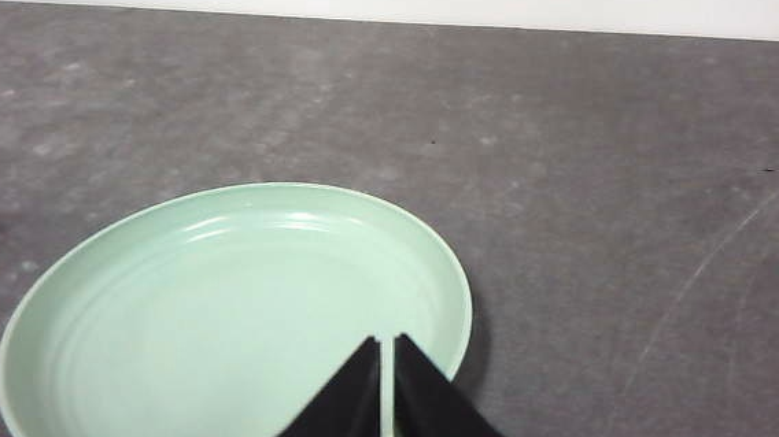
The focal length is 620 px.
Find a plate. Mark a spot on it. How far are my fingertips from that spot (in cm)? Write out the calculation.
Where the fingertips would meet: pixel (389, 356), depth ≈ 12.3 cm
Plate: pixel (176, 340), depth ≈ 28.8 cm
Forward = object depth - fingertip depth = 28.8 - 12.3 = 16.5 cm
Right of the fingertips ≈ -9.7 cm
Down from the fingertips ≈ 3.2 cm
Total distance = sqrt(forward^2 + right^2 + down^2) = sqrt(16.5^2 + (-9.7)^2 + 3.2^2) = 19.4 cm
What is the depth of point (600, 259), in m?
0.34
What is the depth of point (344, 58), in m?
0.62
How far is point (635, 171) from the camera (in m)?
0.42
